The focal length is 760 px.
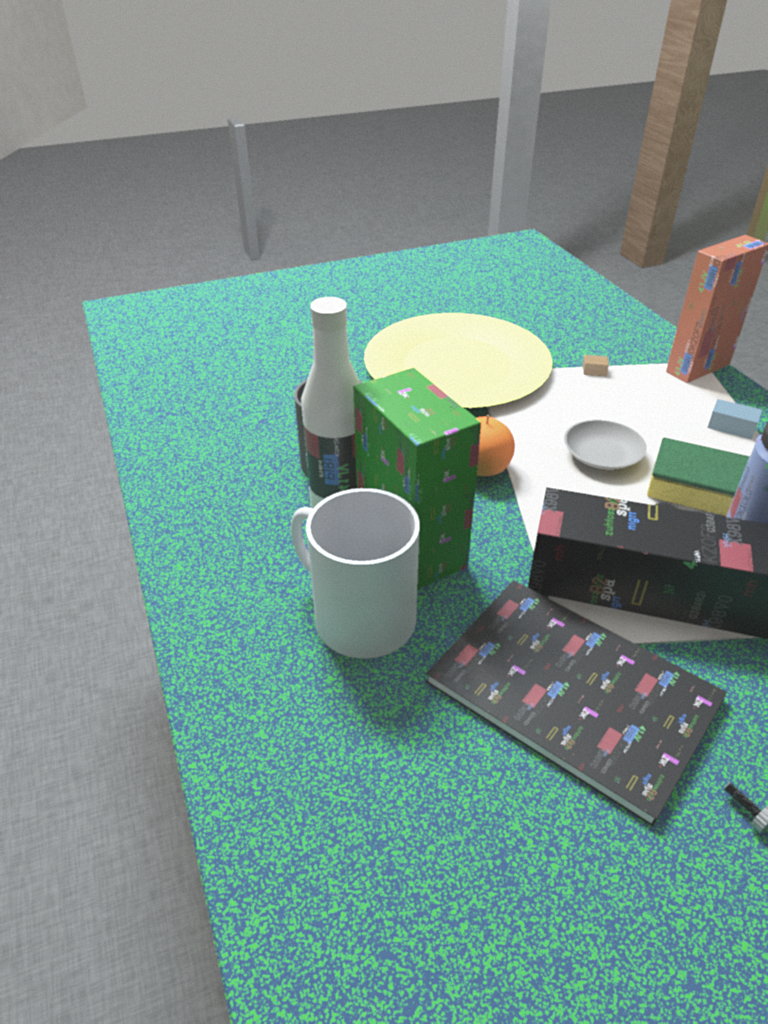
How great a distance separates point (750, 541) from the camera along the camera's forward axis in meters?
0.649

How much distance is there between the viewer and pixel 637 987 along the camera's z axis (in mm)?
463

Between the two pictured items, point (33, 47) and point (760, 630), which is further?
point (33, 47)

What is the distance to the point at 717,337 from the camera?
37.77 inches

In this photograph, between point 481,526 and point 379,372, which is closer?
point 481,526

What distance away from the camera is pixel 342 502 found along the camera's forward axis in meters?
0.648

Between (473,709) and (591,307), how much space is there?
29.60 inches

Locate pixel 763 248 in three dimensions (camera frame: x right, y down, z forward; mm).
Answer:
(451, -313, 907)

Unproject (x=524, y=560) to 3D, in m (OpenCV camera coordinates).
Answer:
(0.136, 0.047, 0.742)

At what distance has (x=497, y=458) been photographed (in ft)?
2.629

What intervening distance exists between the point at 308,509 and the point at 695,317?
57.6 centimetres

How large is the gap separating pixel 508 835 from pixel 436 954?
0.094 meters

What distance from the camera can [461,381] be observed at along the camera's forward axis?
3.215ft

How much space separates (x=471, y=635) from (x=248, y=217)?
2685 mm

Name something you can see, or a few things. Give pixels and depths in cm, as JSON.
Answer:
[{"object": "block", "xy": [595, 365], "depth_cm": 98.6}, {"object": "bottle", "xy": [329, 404], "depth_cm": 68.1}]

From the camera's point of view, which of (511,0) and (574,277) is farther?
(511,0)

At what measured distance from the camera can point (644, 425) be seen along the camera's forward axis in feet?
2.986

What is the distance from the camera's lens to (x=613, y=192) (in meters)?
3.656
